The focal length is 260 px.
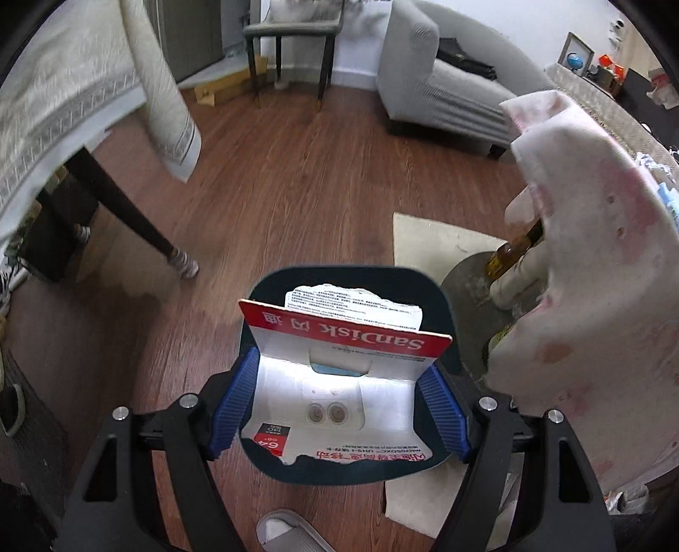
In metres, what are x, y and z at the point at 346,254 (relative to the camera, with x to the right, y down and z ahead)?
(0.022, -0.064, 0.636)

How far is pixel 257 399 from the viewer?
10.2 cm

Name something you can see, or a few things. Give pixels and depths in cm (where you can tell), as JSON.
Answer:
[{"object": "rug", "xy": [432, 242], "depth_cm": 68.2}, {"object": "slipper", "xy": [288, 530]}, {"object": "dark teal trash bin", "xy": [441, 297], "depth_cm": 28.0}]

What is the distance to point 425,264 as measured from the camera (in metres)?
0.641

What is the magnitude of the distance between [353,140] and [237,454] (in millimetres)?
1039

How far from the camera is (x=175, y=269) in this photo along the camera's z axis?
0.519 metres

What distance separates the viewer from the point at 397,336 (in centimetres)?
8.1

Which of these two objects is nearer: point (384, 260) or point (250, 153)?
point (384, 260)

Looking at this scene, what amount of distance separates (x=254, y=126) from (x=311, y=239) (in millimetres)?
665

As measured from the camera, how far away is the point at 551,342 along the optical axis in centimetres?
13.1

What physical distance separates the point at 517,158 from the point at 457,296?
331mm

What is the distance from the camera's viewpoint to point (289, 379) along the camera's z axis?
0.108 metres

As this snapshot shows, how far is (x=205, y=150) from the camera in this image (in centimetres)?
81.5

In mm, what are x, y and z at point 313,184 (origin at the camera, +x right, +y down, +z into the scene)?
(-71, -291, 749)

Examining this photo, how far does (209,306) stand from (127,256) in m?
0.342

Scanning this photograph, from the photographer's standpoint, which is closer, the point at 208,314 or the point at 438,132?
the point at 208,314

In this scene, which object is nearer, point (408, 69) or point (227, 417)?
point (227, 417)

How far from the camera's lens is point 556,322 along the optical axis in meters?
0.135
